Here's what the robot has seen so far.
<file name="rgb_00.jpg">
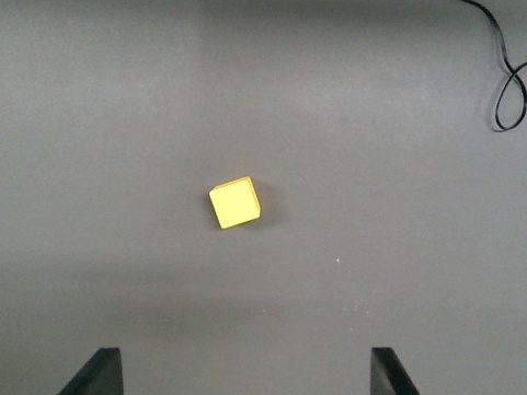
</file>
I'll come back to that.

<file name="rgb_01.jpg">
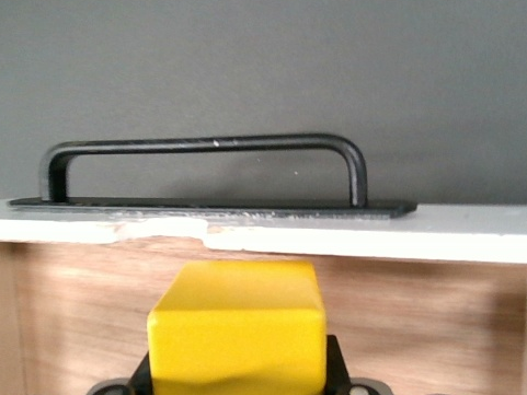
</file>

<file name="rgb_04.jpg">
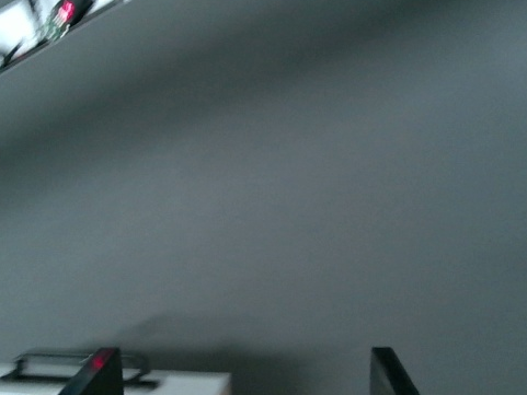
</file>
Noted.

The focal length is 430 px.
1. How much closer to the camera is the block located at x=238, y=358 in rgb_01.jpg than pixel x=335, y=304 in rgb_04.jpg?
0.432 metres
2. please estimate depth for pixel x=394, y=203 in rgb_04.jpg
0.528 metres
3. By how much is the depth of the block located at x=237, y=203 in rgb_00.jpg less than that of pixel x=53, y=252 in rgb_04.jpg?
0.098 metres
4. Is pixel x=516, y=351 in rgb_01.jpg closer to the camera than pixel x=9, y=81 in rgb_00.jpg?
yes
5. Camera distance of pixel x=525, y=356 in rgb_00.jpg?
0.591 metres
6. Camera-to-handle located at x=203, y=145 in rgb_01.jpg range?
0.206 metres
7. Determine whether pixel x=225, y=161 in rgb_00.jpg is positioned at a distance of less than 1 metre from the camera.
yes
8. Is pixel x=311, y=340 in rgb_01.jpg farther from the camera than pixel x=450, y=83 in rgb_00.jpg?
no
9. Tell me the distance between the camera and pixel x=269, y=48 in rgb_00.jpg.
0.549 metres
